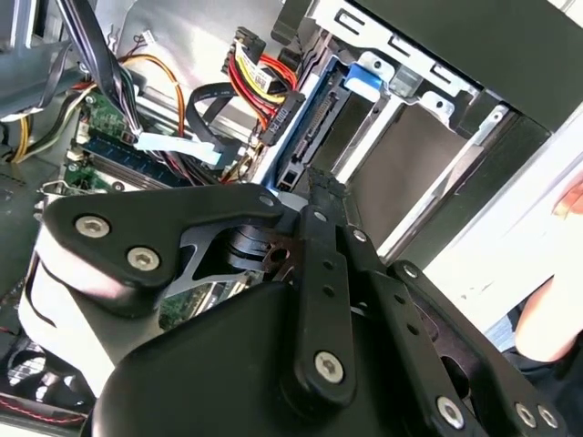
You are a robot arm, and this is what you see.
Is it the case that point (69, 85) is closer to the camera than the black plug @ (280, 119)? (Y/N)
N
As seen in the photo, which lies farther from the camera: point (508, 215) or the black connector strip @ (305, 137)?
point (508, 215)
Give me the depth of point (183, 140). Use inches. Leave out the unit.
5.9
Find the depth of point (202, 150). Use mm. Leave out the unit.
154
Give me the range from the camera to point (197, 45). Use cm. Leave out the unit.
30.0
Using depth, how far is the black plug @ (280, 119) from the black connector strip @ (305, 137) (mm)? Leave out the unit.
40
